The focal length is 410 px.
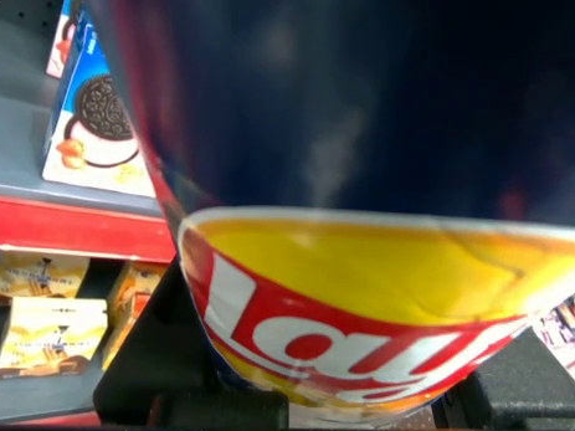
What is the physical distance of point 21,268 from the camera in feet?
1.892

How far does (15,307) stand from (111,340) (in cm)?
14.4

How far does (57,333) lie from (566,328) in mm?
1829

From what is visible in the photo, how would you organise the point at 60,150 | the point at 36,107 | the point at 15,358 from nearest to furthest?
the point at 60,150 < the point at 36,107 < the point at 15,358

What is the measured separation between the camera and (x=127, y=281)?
2.014 feet

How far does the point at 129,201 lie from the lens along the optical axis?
34.8cm

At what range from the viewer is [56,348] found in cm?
54.8

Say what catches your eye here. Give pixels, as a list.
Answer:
- dark blue package (390, 114)

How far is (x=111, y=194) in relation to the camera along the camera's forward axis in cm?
34.4

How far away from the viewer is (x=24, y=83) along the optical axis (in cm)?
38.7

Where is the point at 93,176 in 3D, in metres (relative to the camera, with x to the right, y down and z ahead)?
(-0.156, -0.031, 0.331)

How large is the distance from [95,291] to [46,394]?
15.2 centimetres

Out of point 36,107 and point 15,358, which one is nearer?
point 36,107

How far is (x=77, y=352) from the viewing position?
571 millimetres

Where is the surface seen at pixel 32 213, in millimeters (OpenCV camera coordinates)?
(-189, -2, 304)

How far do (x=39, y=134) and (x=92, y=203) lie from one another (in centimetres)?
8.5

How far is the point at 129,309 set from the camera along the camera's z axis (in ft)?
1.863

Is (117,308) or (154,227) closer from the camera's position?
(154,227)
